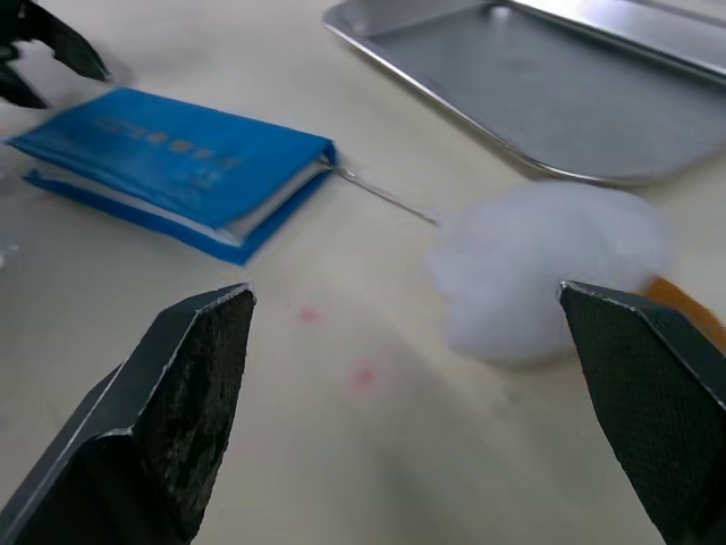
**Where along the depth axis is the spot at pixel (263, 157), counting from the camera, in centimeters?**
22.7 centimeters.

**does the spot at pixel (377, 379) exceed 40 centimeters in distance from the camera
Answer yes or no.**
No.

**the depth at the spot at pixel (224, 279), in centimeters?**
20.1 centimeters.

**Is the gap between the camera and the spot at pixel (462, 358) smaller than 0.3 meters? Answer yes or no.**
Yes.

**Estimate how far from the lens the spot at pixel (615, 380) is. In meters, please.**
0.079 meters.

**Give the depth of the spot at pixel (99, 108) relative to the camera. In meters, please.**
0.277 meters.

